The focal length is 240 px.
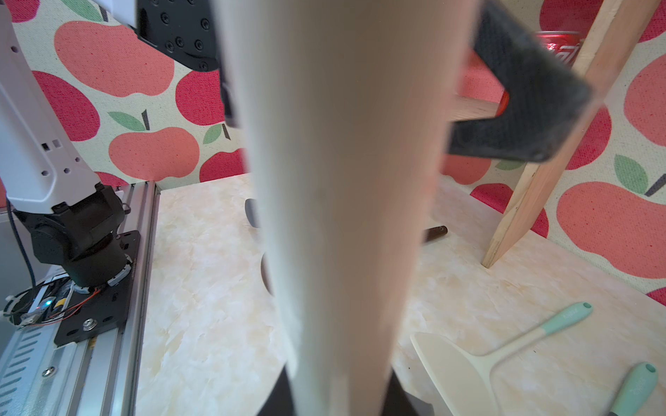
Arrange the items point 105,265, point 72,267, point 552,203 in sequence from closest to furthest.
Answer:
point 72,267 < point 105,265 < point 552,203

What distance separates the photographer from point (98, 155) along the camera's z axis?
1.822 feet

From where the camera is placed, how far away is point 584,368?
300mm

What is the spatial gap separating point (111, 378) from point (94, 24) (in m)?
0.580

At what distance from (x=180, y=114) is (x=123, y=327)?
18.11 inches

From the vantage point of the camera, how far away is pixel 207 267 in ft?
1.346

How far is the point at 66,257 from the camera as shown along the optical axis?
300 mm

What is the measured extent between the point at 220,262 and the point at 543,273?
0.571 m

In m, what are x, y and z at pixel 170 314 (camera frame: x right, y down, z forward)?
(-0.231, 0.140, 0.342)

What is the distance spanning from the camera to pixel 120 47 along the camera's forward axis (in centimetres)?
47.9

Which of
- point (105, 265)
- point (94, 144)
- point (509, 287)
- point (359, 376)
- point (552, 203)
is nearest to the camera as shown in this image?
point (359, 376)

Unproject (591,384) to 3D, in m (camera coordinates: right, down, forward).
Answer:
(0.309, 0.197, 0.287)

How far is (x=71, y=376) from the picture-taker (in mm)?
280

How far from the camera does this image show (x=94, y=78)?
487mm

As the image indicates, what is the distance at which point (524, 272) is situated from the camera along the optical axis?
1.375 feet

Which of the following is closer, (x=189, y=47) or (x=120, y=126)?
(x=189, y=47)

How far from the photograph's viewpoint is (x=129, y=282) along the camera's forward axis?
0.372 metres

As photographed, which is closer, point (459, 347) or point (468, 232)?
point (459, 347)

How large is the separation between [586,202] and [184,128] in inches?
35.28

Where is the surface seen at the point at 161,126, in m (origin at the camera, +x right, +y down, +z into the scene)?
(-0.424, -0.190, 0.578)

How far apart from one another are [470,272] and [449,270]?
0.119 ft

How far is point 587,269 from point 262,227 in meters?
0.608

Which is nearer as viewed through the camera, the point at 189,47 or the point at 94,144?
the point at 189,47
